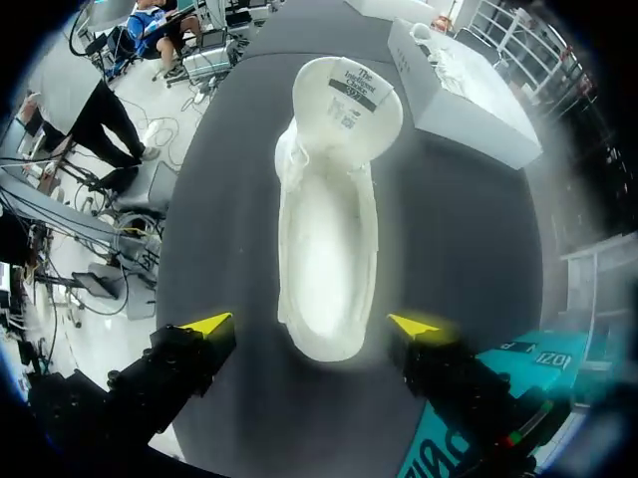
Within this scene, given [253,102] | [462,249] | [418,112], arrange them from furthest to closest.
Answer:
[253,102]
[418,112]
[462,249]

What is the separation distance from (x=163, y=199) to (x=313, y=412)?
1.083 m

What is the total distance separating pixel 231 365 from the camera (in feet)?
0.691

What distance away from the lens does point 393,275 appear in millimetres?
235

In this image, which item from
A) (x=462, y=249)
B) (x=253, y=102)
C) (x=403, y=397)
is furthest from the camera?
(x=253, y=102)

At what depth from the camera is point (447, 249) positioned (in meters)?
0.242

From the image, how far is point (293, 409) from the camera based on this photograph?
0.657 feet

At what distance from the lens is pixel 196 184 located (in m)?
0.258

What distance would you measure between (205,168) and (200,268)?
0.464 ft

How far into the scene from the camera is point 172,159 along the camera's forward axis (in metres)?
1.130

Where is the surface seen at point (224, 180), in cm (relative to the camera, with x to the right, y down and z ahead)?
(-11.8, -8.0, 25.8)

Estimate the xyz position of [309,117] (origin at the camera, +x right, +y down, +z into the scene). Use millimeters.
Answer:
(-2, -88, 133)

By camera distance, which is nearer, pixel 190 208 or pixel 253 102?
pixel 190 208

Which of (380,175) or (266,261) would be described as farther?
(380,175)

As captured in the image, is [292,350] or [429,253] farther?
[429,253]

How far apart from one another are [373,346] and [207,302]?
0.673ft

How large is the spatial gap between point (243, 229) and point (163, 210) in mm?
943

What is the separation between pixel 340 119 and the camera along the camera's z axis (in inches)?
5.40

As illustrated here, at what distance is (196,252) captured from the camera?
238 millimetres

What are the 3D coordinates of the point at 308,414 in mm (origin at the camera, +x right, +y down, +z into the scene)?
(-5, 221, 199)

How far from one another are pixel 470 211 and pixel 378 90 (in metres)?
0.261

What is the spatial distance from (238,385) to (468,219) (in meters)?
0.392

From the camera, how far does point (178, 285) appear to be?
22.9cm
